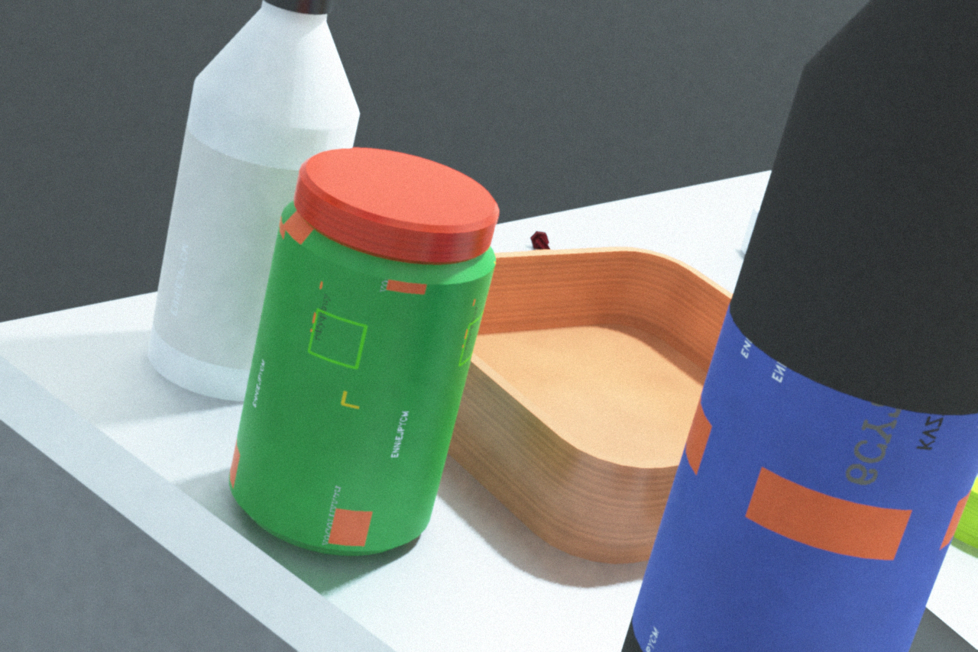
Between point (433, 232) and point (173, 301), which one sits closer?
point (433, 232)

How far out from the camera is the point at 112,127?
2.981m

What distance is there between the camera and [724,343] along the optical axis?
0.561 metres

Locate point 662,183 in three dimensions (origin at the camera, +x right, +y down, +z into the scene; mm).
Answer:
(318, -261, 3373)

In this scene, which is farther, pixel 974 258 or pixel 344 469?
pixel 344 469

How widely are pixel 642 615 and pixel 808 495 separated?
0.085 m

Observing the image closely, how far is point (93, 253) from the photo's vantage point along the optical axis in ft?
8.288

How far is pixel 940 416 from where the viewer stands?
528 mm

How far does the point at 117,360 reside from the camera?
777mm

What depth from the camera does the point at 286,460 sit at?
66.1cm

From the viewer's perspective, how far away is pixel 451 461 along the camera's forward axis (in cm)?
76.5

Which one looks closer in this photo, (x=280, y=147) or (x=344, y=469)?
(x=344, y=469)

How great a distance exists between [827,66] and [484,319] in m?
0.375

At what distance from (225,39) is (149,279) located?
1171mm

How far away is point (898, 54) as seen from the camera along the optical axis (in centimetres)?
50.4

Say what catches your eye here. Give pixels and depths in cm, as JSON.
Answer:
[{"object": "jar", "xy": [363, 350], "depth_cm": 63.8}]

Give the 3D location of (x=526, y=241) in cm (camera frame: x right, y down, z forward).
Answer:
(2.1, -4.6, 101.4)

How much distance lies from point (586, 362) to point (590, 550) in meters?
0.178
